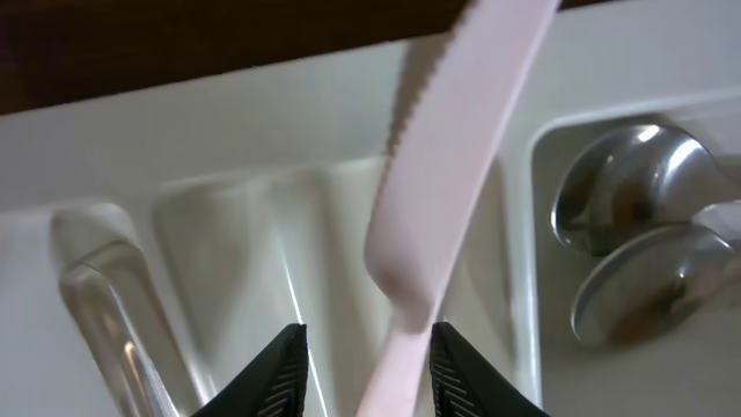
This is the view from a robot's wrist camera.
The spoon at column 644, row 178 is positioned to the gripper's right.
Along where the gripper points, the separation between its tips and the spoon at column 644, row 178 is 0.038 m.
